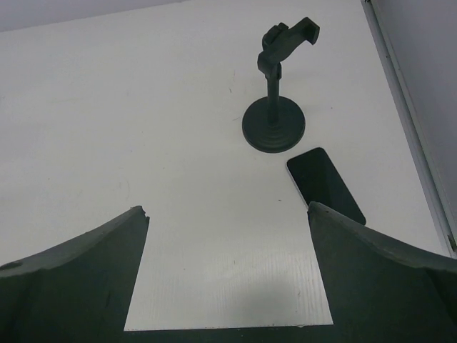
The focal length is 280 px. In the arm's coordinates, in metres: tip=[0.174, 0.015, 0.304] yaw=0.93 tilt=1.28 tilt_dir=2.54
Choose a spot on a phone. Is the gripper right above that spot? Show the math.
Phone: pixel (318, 180)
Where the gripper would land: (253, 260)
Offset right in the picture ≈ 0.105 m
Offset up in the picture ≈ 0.120 m
Picture right, in the arm's axes = (cos(yaw), sin(yaw)) = (cos(0.93), sin(0.93)) = (0.598, 0.802)
Picture up, in the arm's axes = (-sin(yaw), cos(yaw)) = (-0.802, 0.598)
Move = offset right × picture right + offset up × picture up = 0.105 × (0.598, 0.802) + 0.120 × (-0.802, 0.598) = (-0.033, 0.156) m
New position = tip + move = (0.174, 0.015) + (-0.033, 0.156) = (0.141, 0.171) m
Distance to move = √((-0.033)² + 0.156²) = 0.159 m
Lined up (within 0.02 m)? 0.159 ≥ 0.02, so no
